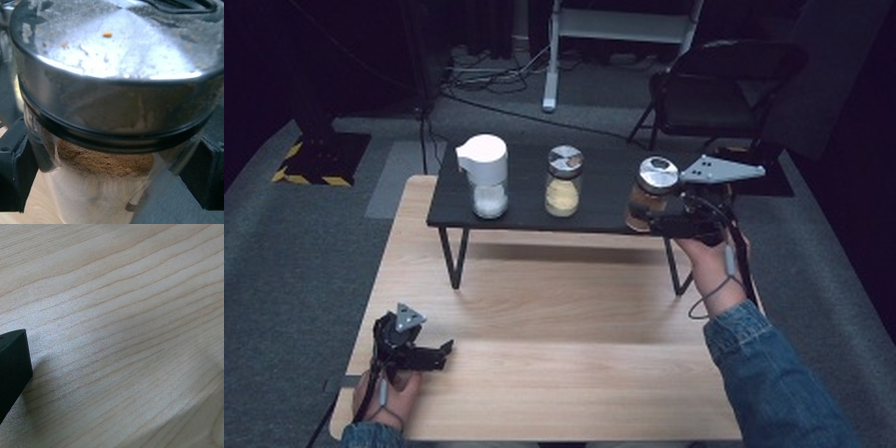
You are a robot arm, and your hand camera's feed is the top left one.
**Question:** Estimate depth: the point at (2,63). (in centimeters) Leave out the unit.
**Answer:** 26.9

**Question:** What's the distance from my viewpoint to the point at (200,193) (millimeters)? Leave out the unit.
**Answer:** 82

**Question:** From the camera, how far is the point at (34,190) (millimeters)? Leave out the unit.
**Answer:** 356

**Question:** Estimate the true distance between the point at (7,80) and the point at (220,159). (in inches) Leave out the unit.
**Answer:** 9.7

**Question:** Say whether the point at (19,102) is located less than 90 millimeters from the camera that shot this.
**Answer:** no

